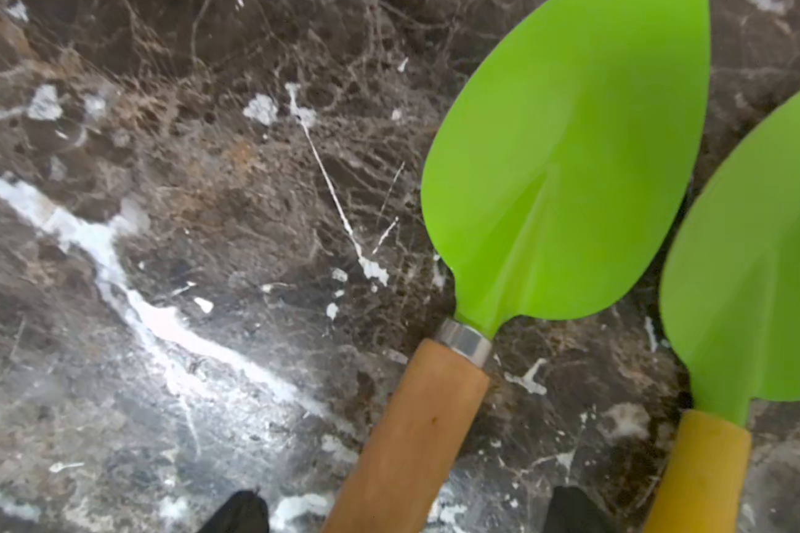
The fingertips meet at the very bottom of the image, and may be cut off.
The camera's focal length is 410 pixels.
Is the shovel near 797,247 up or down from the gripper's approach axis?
up
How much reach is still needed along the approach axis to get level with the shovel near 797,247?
5.7 cm
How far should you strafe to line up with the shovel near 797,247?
12.1 cm to the right
